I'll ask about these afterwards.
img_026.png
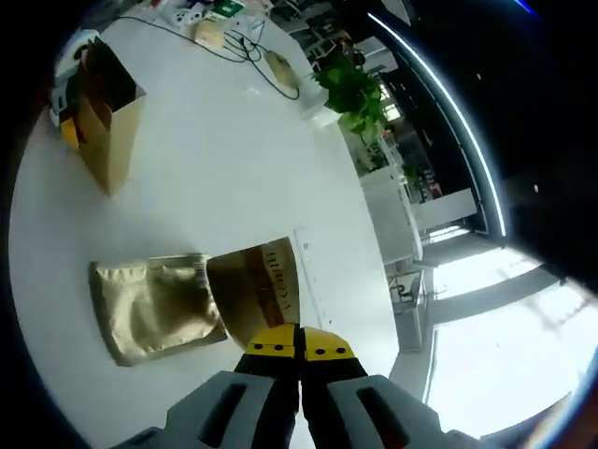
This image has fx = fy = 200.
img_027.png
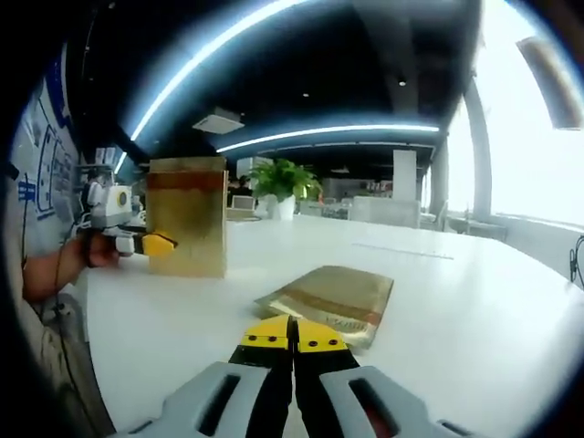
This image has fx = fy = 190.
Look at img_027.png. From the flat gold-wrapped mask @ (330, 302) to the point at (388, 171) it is six hundred eighty centimetres.
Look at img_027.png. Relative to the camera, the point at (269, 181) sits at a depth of eighty-seven centimetres.
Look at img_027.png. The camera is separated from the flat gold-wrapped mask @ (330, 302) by nineteen centimetres.
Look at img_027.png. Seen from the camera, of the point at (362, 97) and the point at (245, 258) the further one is the point at (362, 97).
